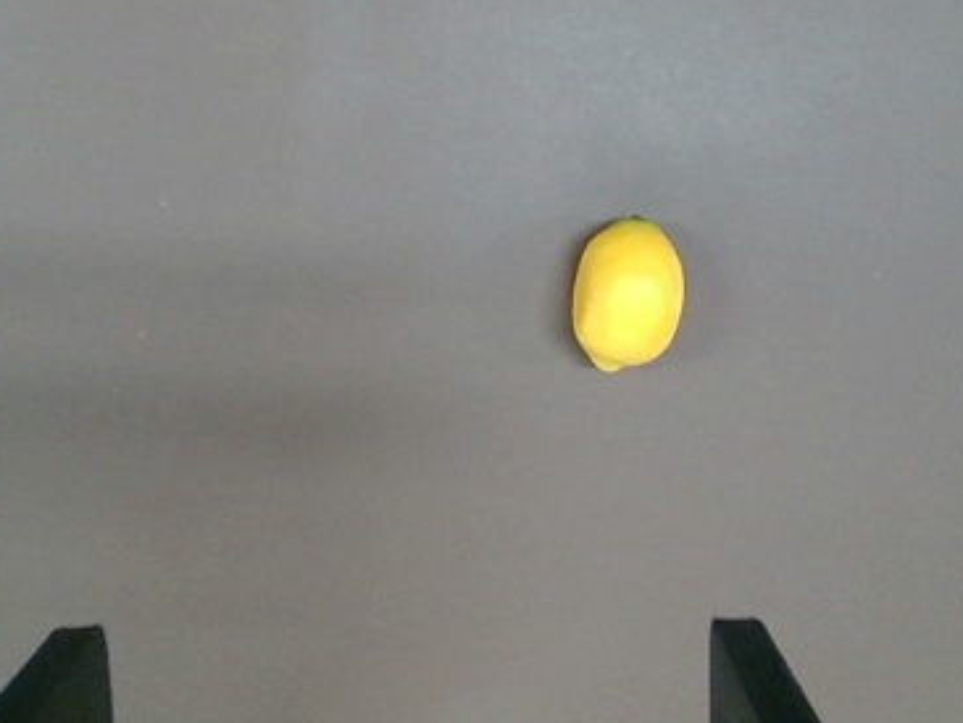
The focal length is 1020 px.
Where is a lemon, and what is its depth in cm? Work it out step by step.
Pixel: (630, 295)
Edges: (627, 219), (627, 369)
Span in pixels = 369 − 219 = 150 px
Actual span ≈ 8.7 cm
Distance from the camera = focal length × actual span / span in pixels = 1020 × 8.7 / 150 = 59.2 cm
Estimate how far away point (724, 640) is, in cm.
14.3
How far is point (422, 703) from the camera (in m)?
0.663
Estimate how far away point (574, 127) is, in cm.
62.1
